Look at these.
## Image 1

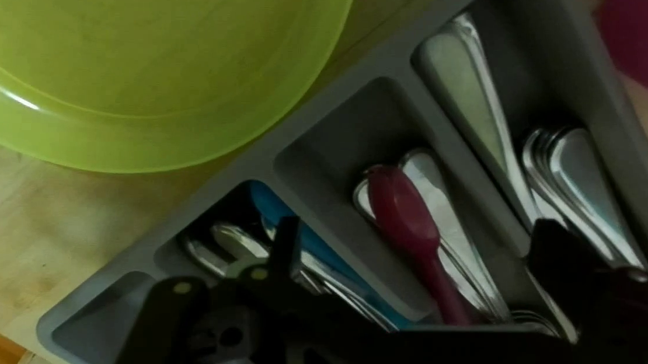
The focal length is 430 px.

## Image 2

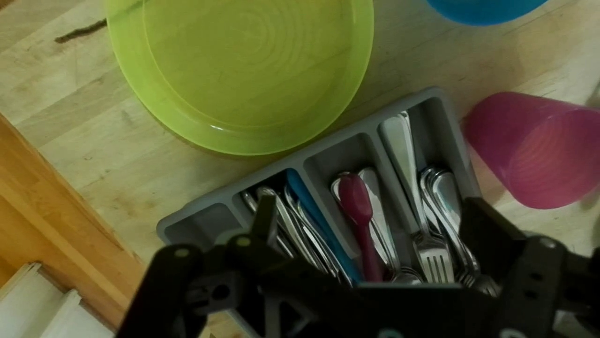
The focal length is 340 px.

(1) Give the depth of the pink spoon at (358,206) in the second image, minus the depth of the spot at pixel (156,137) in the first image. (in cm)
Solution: 11.5 centimetres.
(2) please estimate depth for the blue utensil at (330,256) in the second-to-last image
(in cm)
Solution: 18.7 centimetres.
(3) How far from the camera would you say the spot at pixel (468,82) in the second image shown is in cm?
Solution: 29.0 centimetres.
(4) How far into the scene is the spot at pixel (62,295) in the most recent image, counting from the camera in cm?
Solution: 166.3 centimetres.
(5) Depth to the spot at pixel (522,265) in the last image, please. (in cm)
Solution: 9.6 centimetres.
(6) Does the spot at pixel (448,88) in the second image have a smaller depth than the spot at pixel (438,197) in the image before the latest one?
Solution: No.
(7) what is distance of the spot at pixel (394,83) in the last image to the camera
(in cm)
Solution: 28.7 centimetres.
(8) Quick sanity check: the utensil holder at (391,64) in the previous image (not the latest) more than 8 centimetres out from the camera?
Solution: Yes.
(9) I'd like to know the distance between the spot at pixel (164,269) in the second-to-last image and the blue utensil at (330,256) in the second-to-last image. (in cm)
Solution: 7.0 centimetres.
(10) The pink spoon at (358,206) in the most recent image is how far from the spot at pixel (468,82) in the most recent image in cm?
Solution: 14.0 centimetres.
